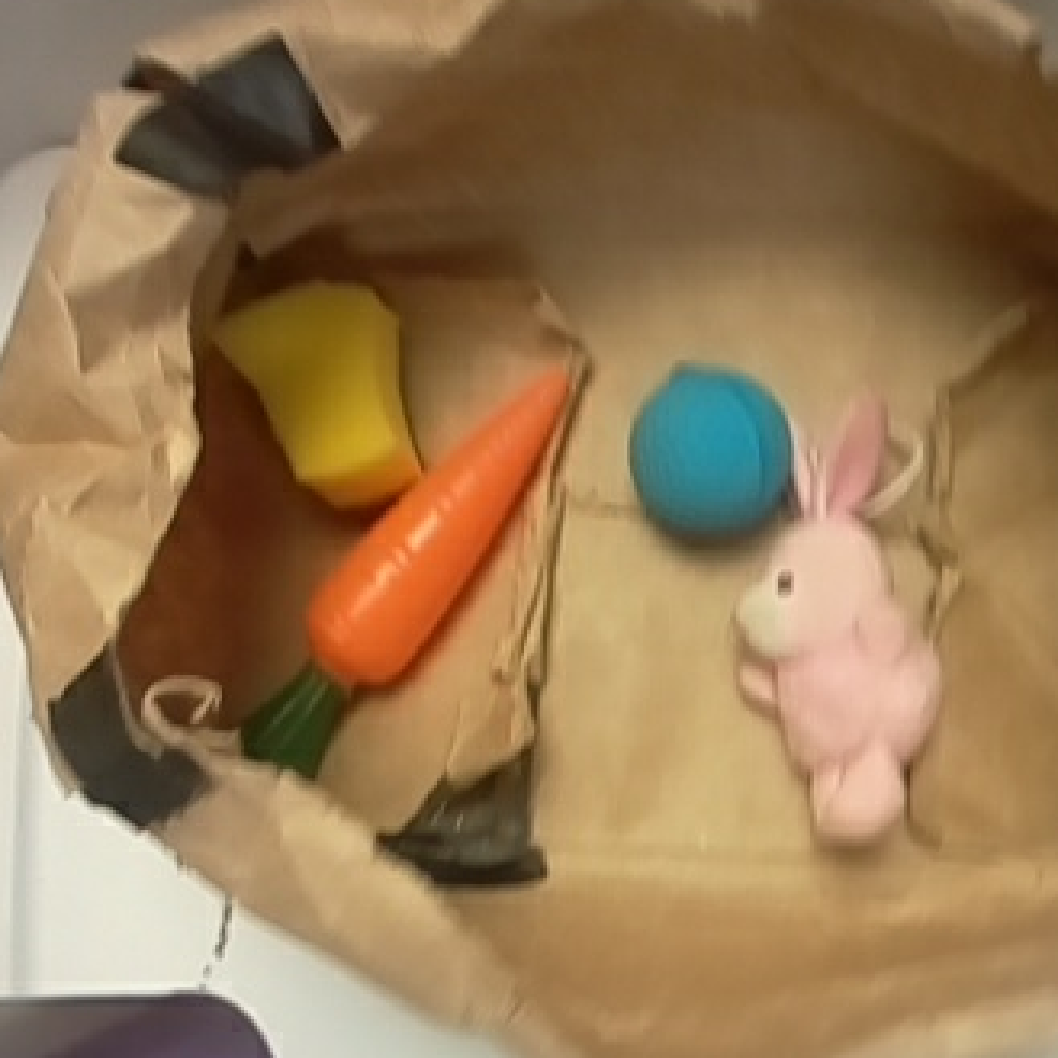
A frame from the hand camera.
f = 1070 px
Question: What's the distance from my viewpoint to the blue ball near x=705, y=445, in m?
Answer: ~0.252 m

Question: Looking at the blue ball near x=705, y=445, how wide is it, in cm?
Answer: ~4.0 cm

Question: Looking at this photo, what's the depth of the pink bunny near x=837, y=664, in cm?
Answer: ~25.3 cm

